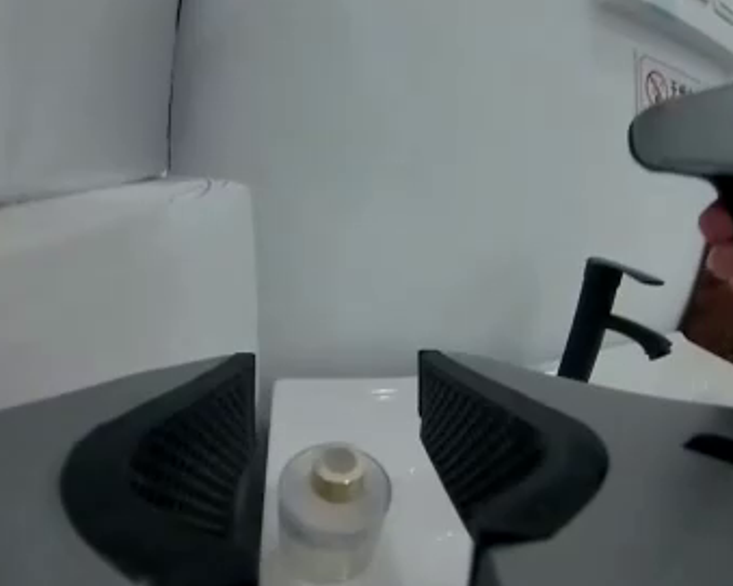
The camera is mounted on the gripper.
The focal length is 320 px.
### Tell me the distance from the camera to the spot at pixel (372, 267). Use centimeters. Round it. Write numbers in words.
Thirty-eight centimetres

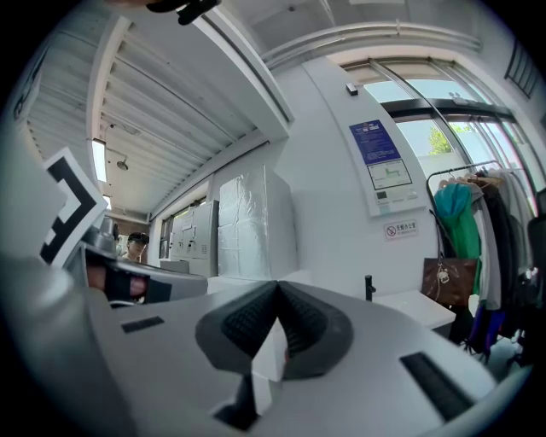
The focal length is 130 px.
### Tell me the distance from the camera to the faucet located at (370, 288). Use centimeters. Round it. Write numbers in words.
Fifty-nine centimetres

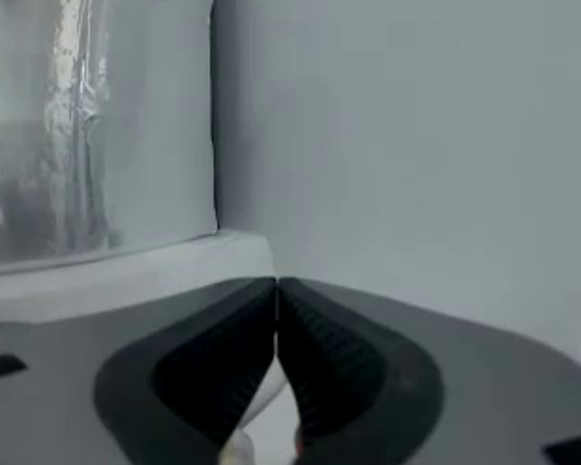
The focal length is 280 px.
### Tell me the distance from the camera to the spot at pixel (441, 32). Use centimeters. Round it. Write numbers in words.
Twenty-five centimetres

